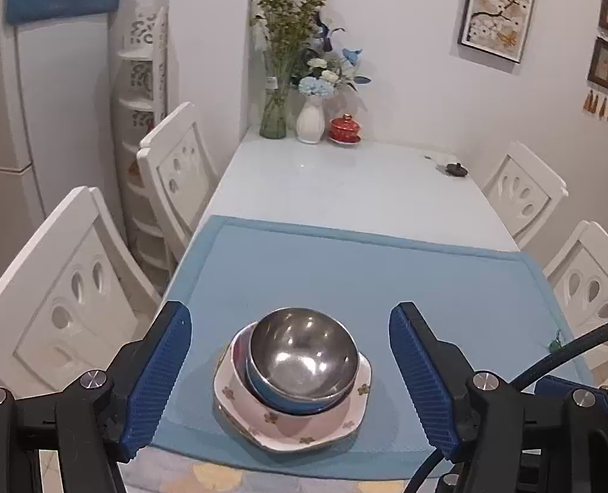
The spot at pixel <504, 67> has a depth from the camera of 105.7 cm.
Along the camera's viewing axis, the spot at pixel <134, 283> is 63.6 cm out.
The z-distance from the camera to the spot at pixel <99, 242> is 54.2 cm.
